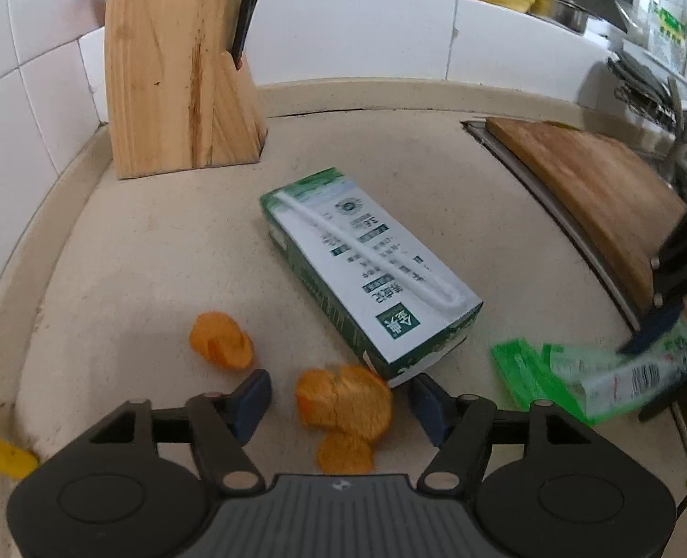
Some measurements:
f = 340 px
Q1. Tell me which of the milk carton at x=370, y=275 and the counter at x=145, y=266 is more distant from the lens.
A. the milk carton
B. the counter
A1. B.

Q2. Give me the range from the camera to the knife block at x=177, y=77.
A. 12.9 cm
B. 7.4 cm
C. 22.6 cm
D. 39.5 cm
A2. C.

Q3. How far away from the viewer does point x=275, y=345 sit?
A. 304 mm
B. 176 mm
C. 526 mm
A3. B.

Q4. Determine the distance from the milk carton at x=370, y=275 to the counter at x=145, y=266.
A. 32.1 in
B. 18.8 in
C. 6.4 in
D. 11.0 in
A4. C.

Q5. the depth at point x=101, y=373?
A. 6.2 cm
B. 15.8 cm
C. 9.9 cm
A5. B.

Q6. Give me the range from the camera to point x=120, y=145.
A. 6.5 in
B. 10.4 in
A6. B.

